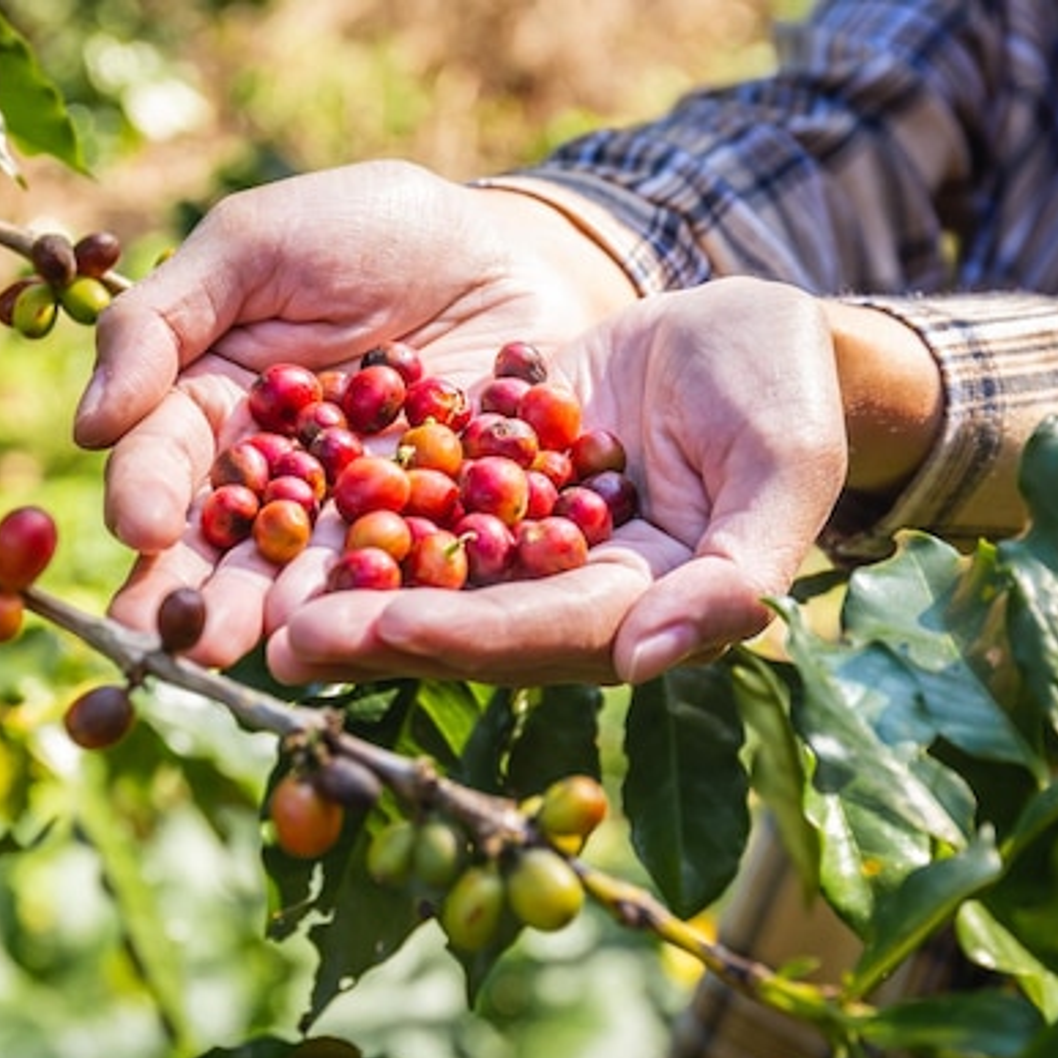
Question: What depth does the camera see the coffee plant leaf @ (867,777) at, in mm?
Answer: Its depth is about 539 mm.

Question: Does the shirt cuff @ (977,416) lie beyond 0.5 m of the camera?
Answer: Yes

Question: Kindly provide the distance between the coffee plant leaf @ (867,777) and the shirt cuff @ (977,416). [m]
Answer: Around 0.223 m, point to point.

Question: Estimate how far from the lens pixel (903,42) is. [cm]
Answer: Pixel (903,42) sits about 95.2 cm away.

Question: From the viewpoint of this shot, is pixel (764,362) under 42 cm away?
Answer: No

